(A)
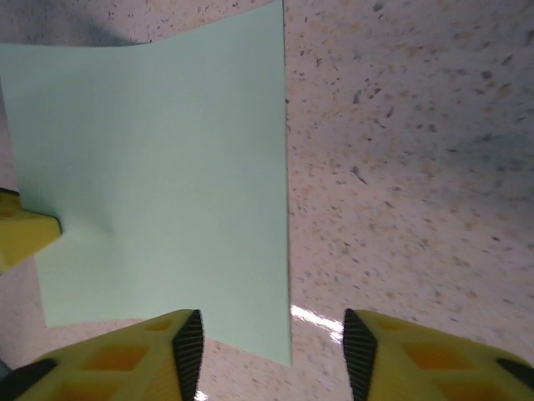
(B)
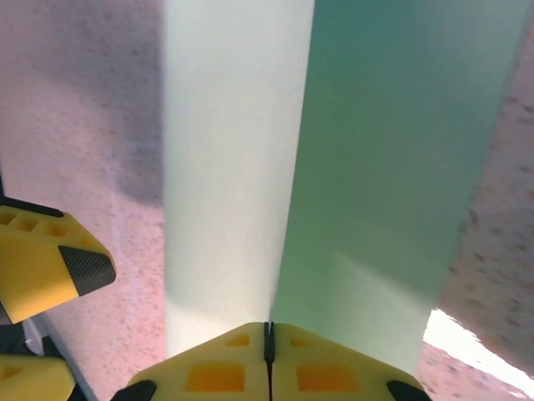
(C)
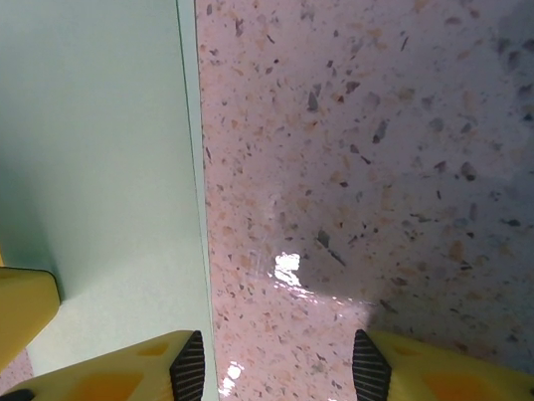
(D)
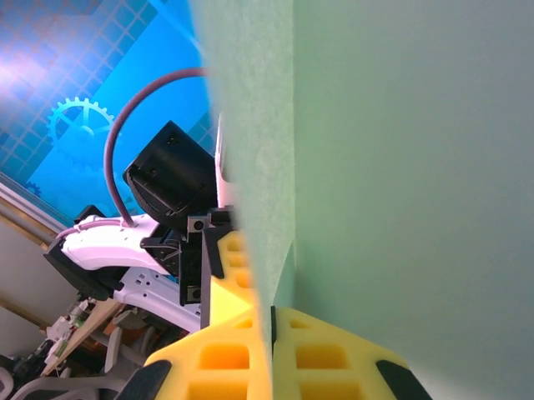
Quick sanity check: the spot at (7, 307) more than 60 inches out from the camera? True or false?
true
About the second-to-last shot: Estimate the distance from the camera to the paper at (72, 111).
4.9 inches
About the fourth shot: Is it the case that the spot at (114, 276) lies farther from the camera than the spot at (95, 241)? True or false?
true
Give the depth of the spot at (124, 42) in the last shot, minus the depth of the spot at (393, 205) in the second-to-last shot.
20.9 inches
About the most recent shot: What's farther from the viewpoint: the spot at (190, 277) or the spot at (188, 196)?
the spot at (188, 196)
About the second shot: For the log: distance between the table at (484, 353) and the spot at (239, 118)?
4.3 inches
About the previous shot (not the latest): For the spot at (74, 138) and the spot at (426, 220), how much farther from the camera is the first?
2.0 inches
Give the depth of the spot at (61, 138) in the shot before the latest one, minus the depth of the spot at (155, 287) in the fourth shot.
-14.1 inches
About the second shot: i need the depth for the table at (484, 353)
3.5 inches
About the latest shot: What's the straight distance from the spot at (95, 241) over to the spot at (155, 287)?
5.0 inches
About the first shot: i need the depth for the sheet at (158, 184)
8.6 inches
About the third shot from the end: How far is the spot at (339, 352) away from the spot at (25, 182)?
20.1 inches
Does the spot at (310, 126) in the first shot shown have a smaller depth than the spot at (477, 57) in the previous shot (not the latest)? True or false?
false
